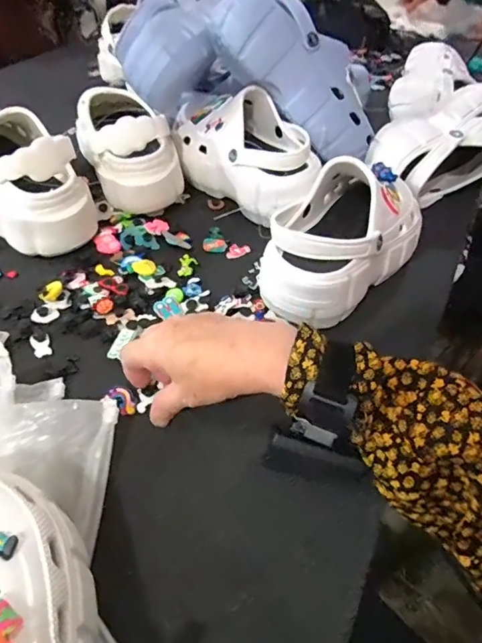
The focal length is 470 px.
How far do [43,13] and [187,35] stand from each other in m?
1.01

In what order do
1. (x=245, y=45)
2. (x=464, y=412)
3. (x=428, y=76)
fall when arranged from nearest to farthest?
(x=464, y=412), (x=245, y=45), (x=428, y=76)

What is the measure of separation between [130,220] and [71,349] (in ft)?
0.70

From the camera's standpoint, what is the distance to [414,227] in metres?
0.52

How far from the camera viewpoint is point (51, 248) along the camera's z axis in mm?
521

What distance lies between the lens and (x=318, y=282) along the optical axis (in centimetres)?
41.2

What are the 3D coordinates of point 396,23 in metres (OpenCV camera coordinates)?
(0.503, -0.961, 1.515)

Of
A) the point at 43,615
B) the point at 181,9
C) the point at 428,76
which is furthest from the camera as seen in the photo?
the point at 428,76

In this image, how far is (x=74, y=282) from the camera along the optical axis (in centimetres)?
50.2

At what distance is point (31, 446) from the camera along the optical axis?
1.121 ft

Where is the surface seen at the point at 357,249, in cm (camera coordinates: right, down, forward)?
(10.4, -6.4, 41.9)

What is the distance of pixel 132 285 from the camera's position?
1.612ft

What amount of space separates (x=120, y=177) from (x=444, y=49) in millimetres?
615

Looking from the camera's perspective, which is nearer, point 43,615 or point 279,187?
point 43,615

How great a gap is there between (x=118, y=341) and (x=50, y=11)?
127.4 cm

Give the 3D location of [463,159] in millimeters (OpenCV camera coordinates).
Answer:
(289, -210, 608)

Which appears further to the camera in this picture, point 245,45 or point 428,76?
point 428,76

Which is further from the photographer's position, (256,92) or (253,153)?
(256,92)

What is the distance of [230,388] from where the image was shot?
319 millimetres

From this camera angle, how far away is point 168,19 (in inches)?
21.36

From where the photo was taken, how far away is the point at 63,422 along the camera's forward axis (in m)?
0.35

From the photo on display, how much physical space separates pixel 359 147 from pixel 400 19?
1266mm

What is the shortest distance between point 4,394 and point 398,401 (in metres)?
0.29
